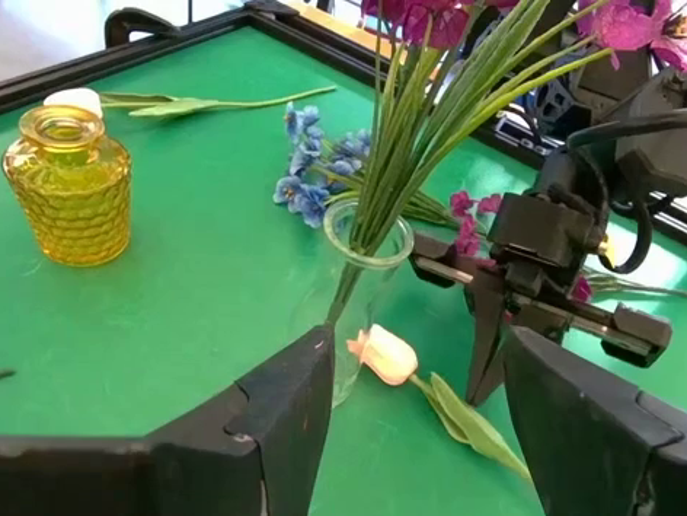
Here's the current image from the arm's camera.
Input: Give your best guess for how wide the small yellow vase near (69, 181) is.
A. 17.5 cm B. 7.5 cm C. 11.4 cm D. 26.8 cm
Output: B
Input: What size is the small yellow vase near (69, 181) along its longest edge?
A. 11.2 cm B. 2.6 cm C. 5.4 cm D. 1.2 cm
Output: A
